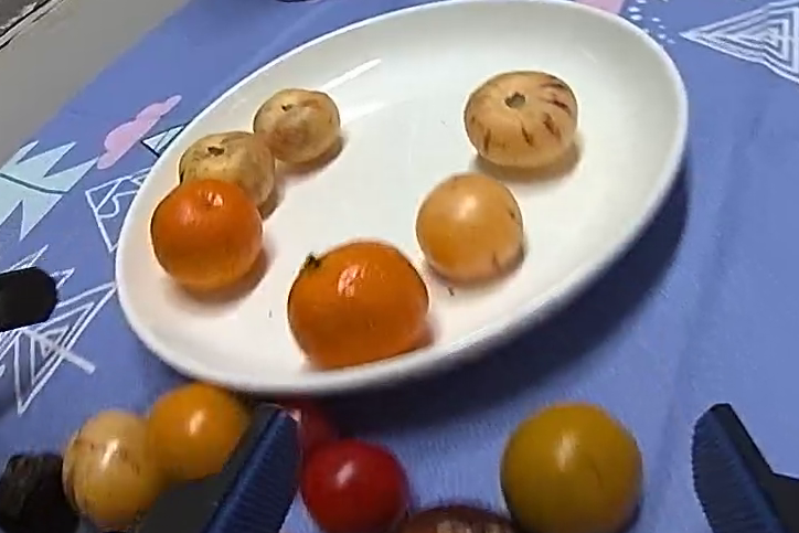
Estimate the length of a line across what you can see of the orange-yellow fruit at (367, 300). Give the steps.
Real size ≈ 4.6 cm
Edge pixels: (288, 320), (425, 286)
Size in the image = √((425 − 288)² + (320 − 286)²) = 141 px
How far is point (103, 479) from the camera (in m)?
0.18
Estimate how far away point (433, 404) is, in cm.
21.9
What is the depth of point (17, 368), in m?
0.28
